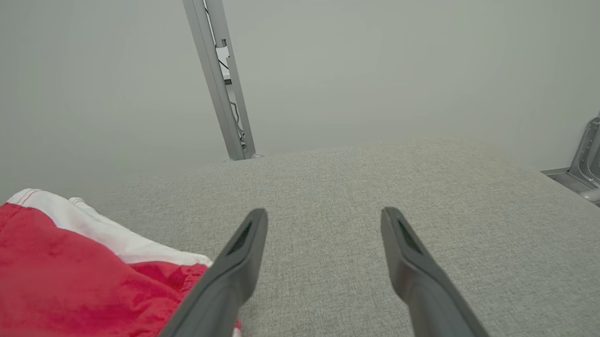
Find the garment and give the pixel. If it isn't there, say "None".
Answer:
(x=57, y=283)
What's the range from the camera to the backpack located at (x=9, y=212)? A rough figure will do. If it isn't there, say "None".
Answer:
None
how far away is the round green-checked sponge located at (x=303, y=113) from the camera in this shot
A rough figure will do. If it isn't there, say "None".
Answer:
None
